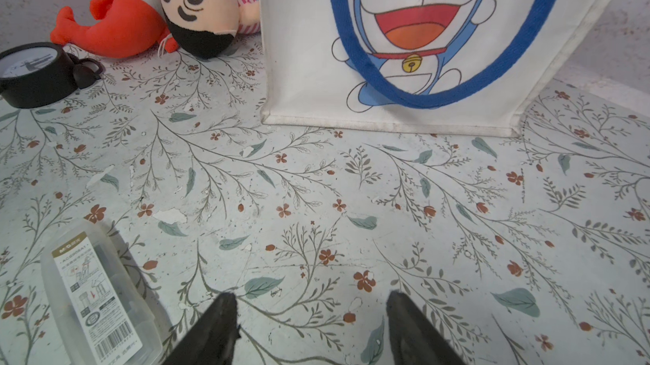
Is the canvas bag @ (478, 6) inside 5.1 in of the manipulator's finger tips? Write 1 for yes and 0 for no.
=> 0
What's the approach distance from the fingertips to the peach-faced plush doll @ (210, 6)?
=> 13.6 in.
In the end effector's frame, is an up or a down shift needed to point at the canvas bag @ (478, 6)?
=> Up.
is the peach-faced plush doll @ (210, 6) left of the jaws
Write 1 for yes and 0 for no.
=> 1
